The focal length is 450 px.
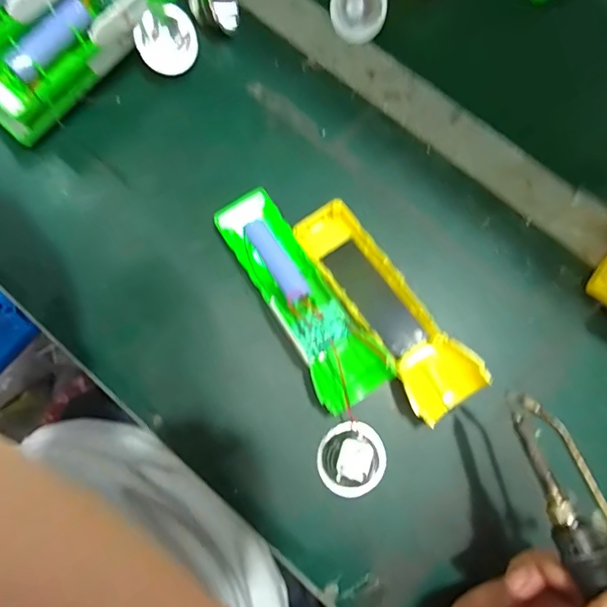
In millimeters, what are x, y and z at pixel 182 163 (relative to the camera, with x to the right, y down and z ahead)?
(-96, -112, 359)

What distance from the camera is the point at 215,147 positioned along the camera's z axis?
1.188 ft

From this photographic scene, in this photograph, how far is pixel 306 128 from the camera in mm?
359

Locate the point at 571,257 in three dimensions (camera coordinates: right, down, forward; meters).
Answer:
(0.199, -0.034, 0.334)

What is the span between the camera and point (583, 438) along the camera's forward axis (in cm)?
29.5

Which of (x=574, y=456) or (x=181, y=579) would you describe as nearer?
(x=574, y=456)

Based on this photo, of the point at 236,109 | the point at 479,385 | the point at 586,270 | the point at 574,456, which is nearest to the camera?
the point at 574,456

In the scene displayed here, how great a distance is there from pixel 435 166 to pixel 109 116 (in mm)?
262

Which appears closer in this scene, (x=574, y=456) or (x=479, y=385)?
(x=574, y=456)

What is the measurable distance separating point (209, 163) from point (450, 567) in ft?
1.108

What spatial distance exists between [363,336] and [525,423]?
0.350 ft

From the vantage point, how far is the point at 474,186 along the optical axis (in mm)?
348

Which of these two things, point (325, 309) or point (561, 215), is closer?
point (325, 309)

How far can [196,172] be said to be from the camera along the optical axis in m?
0.357

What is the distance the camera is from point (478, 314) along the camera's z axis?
334 mm

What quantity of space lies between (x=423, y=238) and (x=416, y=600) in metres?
0.250

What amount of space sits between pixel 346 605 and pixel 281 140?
1.099 feet

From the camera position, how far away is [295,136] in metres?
0.357

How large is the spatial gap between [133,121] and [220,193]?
0.095 m

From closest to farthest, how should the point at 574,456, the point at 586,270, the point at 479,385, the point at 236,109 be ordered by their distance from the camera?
1. the point at 574,456
2. the point at 479,385
3. the point at 586,270
4. the point at 236,109

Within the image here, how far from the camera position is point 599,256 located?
0.330m

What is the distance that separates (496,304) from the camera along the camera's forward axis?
1.094 ft

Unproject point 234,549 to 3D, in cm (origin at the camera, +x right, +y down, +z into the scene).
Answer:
(-5.5, 19.6, 35.9)
